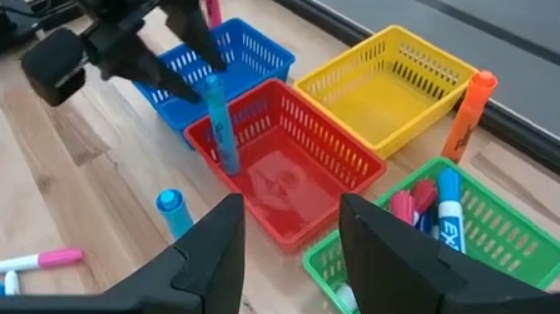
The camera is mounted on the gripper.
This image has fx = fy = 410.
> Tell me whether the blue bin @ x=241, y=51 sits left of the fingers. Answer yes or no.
Yes
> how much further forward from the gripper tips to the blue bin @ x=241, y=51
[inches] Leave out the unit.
16.6
